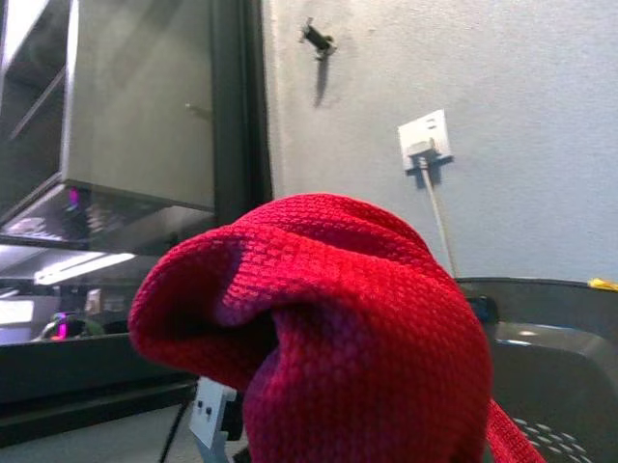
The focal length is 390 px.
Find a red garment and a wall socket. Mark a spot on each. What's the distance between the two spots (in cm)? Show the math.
Red garment: pixel (338, 328), depth ≈ 6.1 cm
Wall socket: pixel (425, 141), depth ≈ 64.7 cm
Offset across the image ≈ 24.6 cm
Depth offset = 64.7 - 6.1 = 58.6 cm
Total distance = √(offset across the image² + depth offset²) = √(24.6² + 58.6²) = 63.6 cm
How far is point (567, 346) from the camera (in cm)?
35.0
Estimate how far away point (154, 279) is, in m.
0.068
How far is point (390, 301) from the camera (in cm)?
6.3
